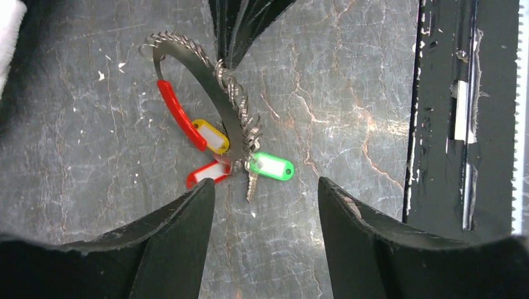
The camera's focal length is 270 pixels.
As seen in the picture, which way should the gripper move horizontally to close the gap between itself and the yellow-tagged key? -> left
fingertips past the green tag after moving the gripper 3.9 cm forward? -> No
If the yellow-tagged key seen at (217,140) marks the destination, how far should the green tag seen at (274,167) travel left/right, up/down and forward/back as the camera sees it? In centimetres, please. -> left: 6.1, then up: 2.9, then forward: 0.1
